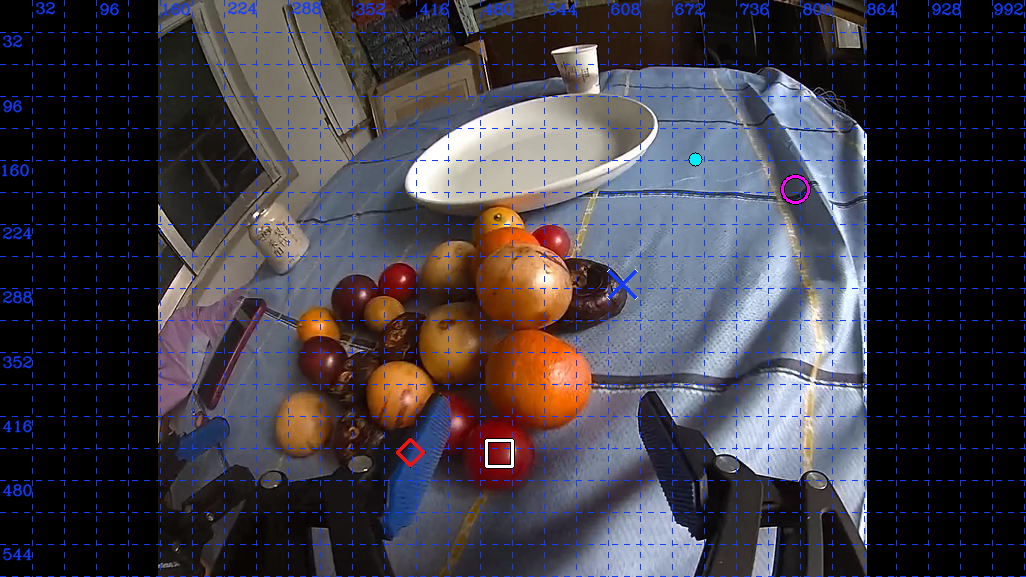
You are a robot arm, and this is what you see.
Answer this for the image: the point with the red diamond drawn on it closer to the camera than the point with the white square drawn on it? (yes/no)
yes
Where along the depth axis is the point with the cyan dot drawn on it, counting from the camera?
264 mm
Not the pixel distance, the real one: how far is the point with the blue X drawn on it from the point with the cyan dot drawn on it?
186 mm
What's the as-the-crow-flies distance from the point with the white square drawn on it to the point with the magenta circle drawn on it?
289 mm
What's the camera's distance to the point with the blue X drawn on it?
175 mm
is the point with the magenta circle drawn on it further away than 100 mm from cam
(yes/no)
yes
